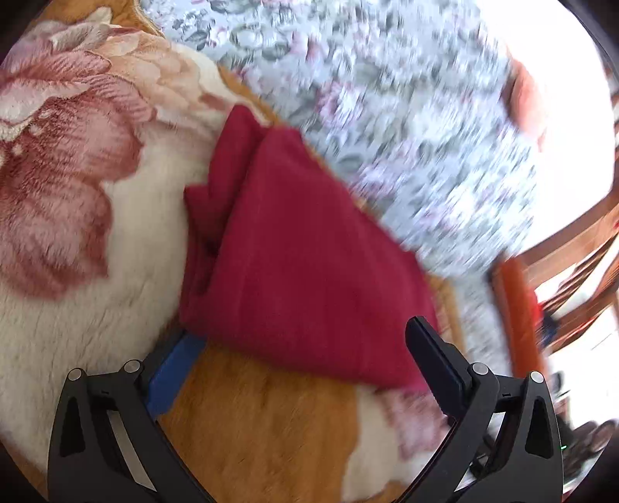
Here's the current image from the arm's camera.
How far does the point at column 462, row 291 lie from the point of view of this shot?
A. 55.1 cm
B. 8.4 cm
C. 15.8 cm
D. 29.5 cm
A.

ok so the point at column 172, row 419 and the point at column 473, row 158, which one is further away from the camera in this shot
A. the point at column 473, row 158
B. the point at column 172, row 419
A.

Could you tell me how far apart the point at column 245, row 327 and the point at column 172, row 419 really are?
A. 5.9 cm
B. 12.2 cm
A.

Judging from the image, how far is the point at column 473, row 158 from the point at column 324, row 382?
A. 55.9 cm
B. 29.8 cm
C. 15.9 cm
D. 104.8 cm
A.

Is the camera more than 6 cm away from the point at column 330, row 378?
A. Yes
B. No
A.

